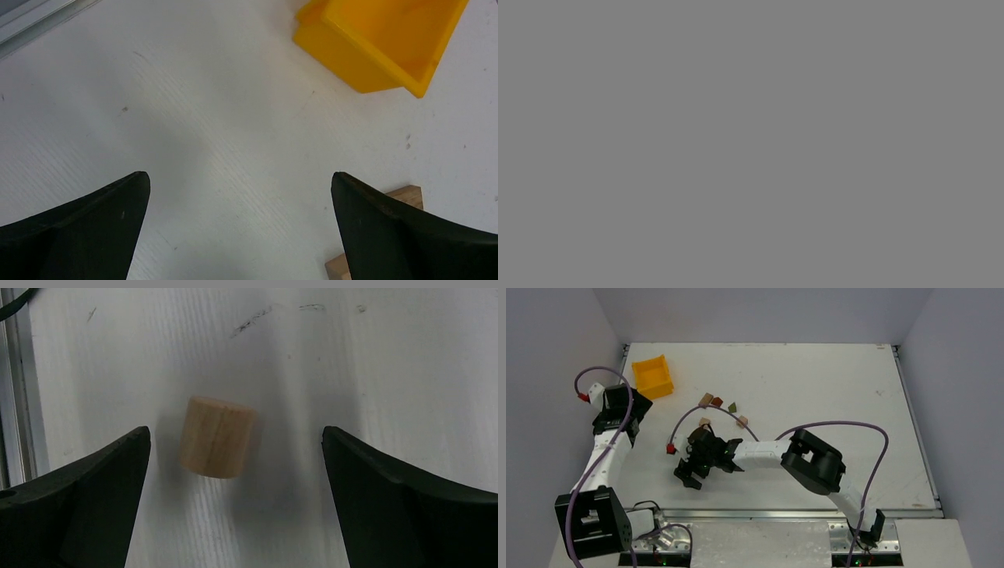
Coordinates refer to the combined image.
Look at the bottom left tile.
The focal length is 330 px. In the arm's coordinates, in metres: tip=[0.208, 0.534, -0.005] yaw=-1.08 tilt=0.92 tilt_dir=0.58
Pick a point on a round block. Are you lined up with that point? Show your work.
Round block: pixel (218, 437)
Going straight down, the gripper lands at: (237, 426)
Error right in the image ≈ -0.007 m
Error up in the image ≈ -0.004 m
Image right, in the arm's axes = (cos(yaw), sin(yaw)) = (cos(-1.08), sin(-1.08)) = (0.471, -0.882)
Image up, in the arm's axes = (-sin(yaw), cos(yaw)) = (0.882, 0.471)
Move = error right · image right + error up · image up = -0.007 · (0.471, -0.882) + (-0.004) · (0.882, 0.471) = (-0.007, 0.004) m
New position = tip + move = (0.208, 0.534) + (-0.007, 0.004) = (0.201, 0.538) m
Length of the move = √((-0.007)² + 0.004²) = 0.008 m
Lined up (within 0.02 m)? 0.008 < 0.02, so yes
